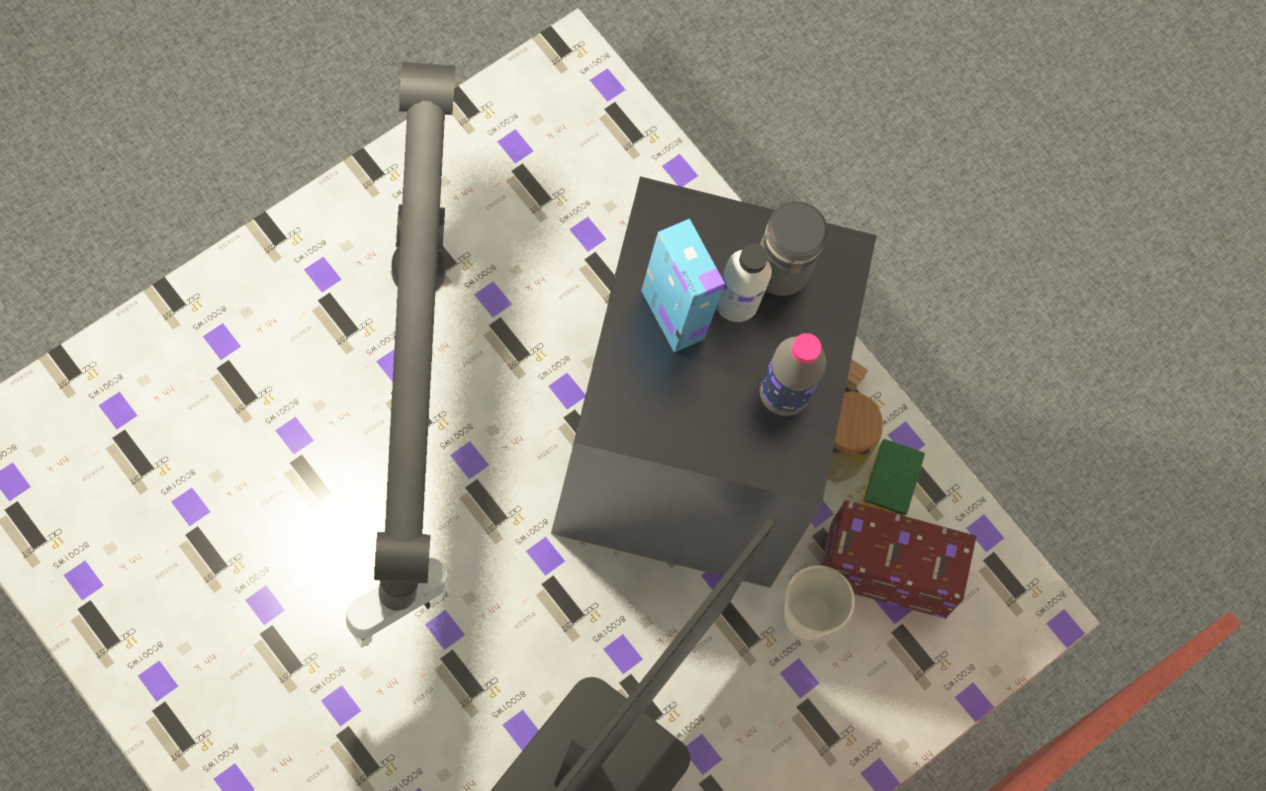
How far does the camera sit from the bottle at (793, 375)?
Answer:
8.2 feet, roughly.
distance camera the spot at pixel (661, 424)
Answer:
8.5 feet or so.
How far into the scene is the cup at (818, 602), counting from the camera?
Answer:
The camera is 9.6 feet from the cup at (818, 602).
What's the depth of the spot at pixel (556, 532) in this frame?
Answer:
The spot at pixel (556, 532) sits about 9.5 feet away.
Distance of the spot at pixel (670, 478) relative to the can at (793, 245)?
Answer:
It's about 1.0 feet.
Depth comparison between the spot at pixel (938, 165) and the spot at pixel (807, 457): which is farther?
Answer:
The farther one is the spot at pixel (938, 165).
